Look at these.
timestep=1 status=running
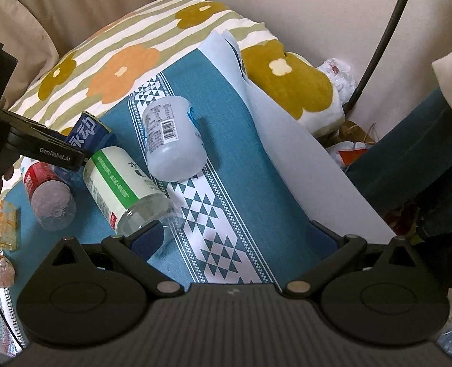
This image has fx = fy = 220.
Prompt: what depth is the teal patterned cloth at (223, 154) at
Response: 24.4 centimeters

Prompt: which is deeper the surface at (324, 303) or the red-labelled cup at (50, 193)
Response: The red-labelled cup at (50, 193)

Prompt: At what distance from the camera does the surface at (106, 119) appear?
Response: 30.1 centimeters

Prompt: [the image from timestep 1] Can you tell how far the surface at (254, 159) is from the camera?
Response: 23.4 centimeters

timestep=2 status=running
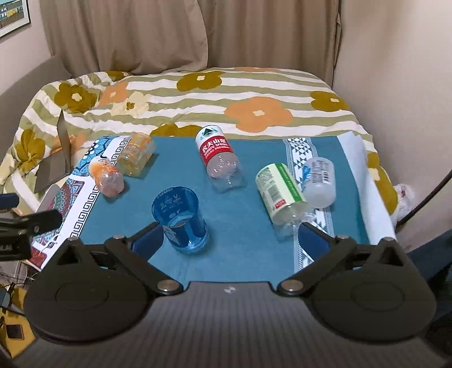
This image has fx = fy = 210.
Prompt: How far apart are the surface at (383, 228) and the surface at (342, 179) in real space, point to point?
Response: 15.3 centimeters

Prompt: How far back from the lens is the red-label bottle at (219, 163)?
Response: 35.8 centimeters

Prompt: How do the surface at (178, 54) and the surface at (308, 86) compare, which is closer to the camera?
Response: The surface at (308, 86)

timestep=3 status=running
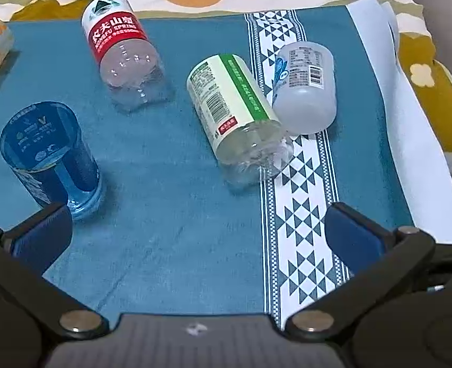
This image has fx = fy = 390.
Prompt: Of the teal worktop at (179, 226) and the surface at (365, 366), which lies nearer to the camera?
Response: The surface at (365, 366)

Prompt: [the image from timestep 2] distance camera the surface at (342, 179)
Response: 38.8 centimeters

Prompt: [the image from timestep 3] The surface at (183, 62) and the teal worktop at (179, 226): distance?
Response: 19.5 centimeters

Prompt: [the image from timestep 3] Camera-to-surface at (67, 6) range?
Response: 74.8 centimeters

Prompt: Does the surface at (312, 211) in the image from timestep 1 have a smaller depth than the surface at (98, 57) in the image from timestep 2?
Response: Yes

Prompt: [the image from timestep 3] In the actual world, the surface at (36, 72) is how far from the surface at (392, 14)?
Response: 43.7 centimeters

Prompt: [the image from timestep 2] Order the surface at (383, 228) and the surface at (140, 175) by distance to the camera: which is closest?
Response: The surface at (383, 228)

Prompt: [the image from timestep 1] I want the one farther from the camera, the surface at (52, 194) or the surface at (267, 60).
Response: The surface at (267, 60)

